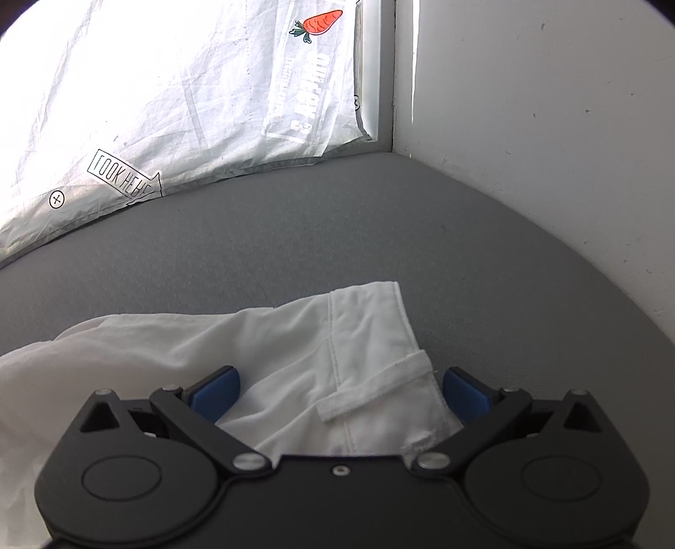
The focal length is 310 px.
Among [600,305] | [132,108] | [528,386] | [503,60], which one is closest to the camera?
[528,386]

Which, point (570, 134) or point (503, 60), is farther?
point (503, 60)

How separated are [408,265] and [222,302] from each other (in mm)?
139

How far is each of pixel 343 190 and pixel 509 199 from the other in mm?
189

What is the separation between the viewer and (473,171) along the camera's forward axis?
1.104 feet

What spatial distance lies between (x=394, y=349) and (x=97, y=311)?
0.764 ft

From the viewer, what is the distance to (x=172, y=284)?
0.720ft

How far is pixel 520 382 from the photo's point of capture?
150mm

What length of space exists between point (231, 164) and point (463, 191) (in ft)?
0.996

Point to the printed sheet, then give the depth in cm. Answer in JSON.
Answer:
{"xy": [169, 106], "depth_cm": 31.5}

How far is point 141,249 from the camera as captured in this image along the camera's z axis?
261 millimetres

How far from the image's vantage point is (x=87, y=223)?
0.321m

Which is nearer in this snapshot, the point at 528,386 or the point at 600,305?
the point at 528,386

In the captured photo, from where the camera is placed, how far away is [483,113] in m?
0.286

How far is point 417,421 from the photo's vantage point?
10.4 centimetres

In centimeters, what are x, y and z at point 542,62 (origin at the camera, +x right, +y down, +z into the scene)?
(18.6, -21.5, 18.6)

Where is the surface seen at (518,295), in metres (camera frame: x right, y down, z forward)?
(0.127, 0.002, 0.203)

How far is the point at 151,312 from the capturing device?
0.197 meters
